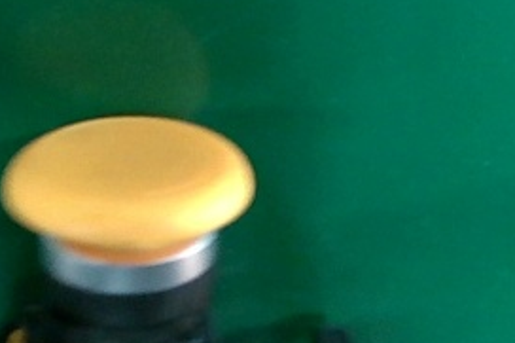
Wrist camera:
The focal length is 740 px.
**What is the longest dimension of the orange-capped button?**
39 mm

